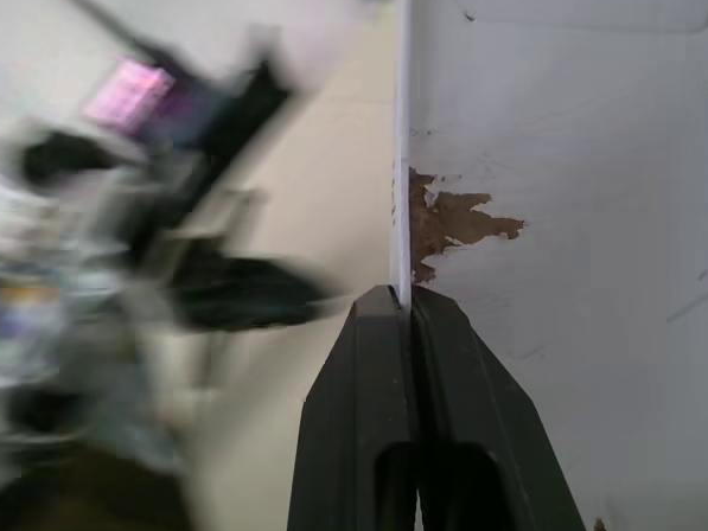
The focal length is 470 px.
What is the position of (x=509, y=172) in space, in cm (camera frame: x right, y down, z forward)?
(4.2, -2.5, 12.7)

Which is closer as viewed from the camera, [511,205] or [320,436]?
[320,436]

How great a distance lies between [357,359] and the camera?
69 millimetres

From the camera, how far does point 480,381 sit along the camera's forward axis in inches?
2.62

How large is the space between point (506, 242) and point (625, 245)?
0.032 metres

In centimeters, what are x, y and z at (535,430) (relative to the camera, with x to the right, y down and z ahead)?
(2.5, 2.3, 6.3)

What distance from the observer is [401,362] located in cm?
6.9

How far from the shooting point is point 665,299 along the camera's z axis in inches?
4.67

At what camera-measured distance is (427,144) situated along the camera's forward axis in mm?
125

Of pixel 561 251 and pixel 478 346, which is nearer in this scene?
pixel 478 346

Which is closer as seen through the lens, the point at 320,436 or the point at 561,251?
the point at 320,436

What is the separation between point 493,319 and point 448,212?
29 mm

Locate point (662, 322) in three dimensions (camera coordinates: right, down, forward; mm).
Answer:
(78, 15, 117)

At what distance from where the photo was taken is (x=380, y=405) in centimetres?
6.2

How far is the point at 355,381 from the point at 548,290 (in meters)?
0.073

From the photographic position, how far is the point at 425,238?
0.114 m

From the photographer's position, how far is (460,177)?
12.4 centimetres

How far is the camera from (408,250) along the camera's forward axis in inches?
3.79

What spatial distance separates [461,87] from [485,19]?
0.027m

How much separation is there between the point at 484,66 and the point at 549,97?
0.069 ft
